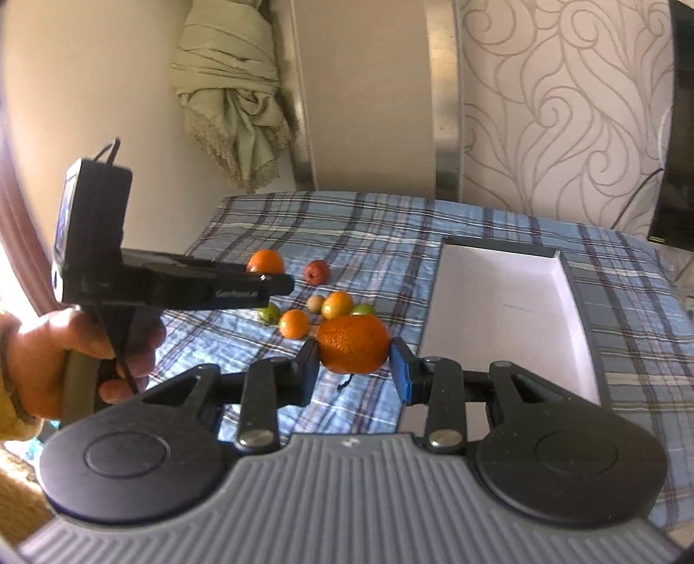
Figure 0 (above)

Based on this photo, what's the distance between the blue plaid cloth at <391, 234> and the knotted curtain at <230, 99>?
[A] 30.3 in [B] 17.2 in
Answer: B
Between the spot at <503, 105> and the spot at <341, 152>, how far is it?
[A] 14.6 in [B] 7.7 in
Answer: A
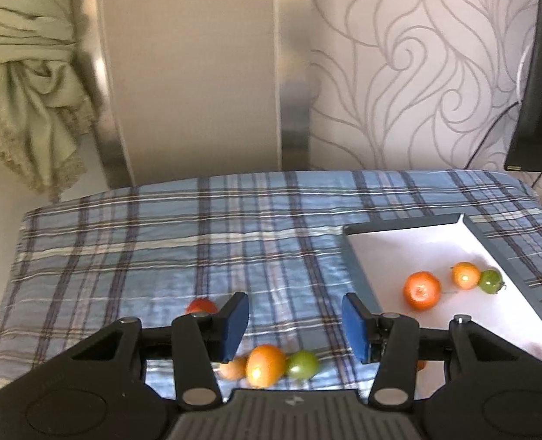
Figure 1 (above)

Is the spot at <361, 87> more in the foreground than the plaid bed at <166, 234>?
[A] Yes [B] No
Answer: B
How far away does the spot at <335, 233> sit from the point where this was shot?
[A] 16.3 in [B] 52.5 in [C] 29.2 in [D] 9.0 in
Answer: A
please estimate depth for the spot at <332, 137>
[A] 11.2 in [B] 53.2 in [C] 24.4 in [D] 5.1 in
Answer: C
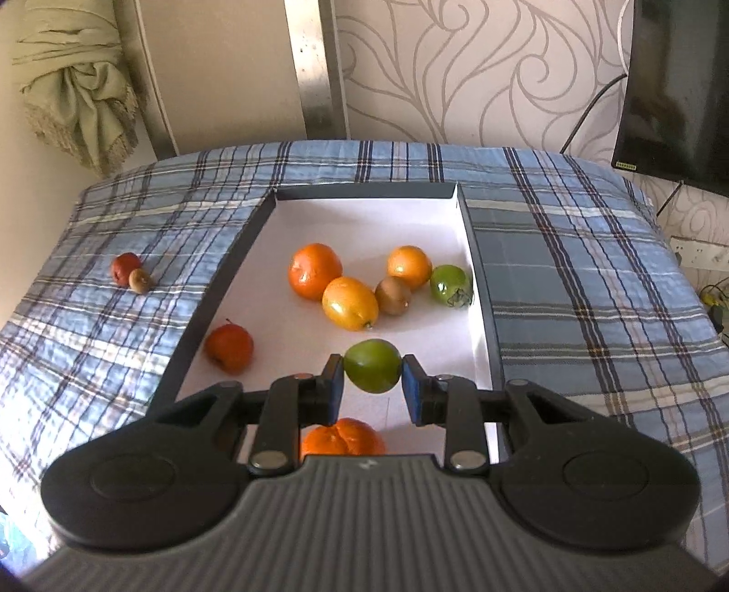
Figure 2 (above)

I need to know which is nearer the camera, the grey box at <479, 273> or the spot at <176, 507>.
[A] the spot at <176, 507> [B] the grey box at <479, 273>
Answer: A
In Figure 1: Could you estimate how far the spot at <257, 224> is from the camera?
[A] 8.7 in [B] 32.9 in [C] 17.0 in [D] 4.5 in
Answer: C
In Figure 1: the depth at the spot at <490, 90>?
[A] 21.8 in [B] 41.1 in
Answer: A
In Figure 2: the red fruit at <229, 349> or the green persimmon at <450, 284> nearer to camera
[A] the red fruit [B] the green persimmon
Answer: A
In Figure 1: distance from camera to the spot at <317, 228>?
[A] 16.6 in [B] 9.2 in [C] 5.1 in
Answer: A
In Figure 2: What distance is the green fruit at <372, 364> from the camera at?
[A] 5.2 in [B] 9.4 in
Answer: A
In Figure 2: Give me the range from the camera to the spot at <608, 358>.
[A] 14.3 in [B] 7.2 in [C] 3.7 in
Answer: B
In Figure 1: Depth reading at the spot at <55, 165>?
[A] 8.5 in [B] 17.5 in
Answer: B
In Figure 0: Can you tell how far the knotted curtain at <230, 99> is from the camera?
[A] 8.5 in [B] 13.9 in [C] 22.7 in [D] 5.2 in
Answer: C
